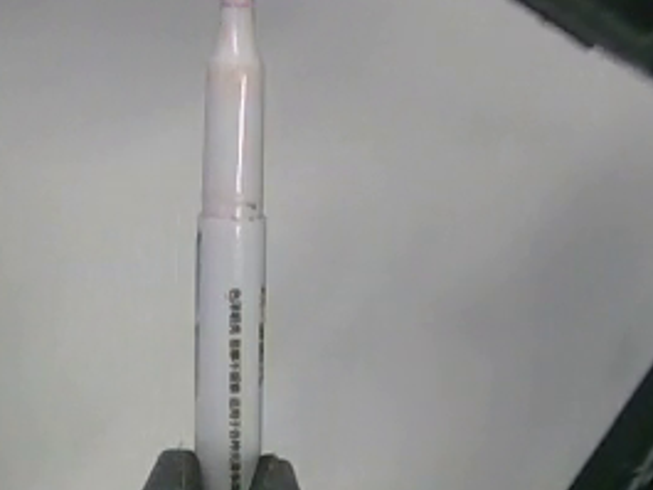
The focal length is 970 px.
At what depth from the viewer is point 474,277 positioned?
15.95 inches

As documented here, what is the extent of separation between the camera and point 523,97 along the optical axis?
1.557ft

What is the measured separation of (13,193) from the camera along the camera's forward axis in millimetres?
303

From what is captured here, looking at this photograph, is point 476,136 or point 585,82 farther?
point 585,82

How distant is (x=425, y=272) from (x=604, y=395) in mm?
103

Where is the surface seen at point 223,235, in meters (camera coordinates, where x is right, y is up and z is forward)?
(-0.014, 0.001, 0.134)

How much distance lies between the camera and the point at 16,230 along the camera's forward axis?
298mm

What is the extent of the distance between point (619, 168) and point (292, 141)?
0.650 feet

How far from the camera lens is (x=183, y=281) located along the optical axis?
324mm

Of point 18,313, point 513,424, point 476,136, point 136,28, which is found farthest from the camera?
point 476,136

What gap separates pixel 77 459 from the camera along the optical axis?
0.276 metres

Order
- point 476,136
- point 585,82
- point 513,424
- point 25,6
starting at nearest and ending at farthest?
point 25,6
point 513,424
point 476,136
point 585,82

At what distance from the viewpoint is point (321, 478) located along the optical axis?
321mm

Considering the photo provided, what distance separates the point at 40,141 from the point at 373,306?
135 mm

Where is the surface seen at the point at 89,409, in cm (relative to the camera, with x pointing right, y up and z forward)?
(-7.2, -5.0, 28.6)

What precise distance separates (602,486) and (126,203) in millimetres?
226

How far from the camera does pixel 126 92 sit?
34.4cm

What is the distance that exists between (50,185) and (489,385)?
186 millimetres

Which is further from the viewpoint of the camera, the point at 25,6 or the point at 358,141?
the point at 358,141

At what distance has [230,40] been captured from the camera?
0.440 feet

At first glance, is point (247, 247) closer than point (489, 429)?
Yes

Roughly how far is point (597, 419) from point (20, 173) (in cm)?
25.7

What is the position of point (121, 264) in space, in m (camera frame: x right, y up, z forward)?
(-0.067, -0.007, 0.314)
